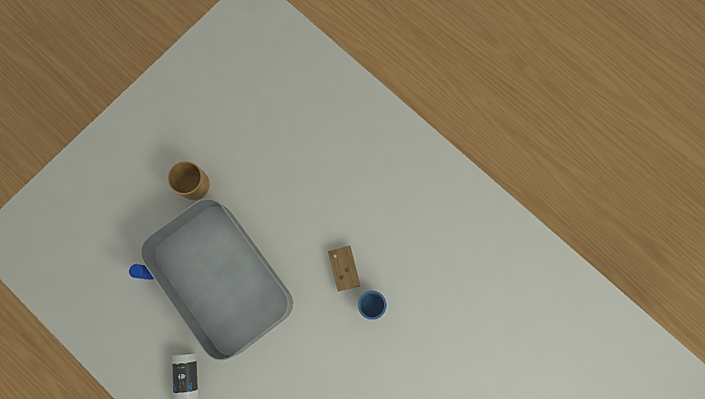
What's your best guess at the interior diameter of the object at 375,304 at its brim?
Roughly 4.7 centimeters

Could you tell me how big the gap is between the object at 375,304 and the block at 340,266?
Roughly 1.7 centimeters

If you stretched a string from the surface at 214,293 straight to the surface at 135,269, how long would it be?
Roughly 16.2 centimeters

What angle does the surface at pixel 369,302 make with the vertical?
Roughly 90°

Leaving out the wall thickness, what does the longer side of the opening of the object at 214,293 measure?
Roughly 27.7 centimeters

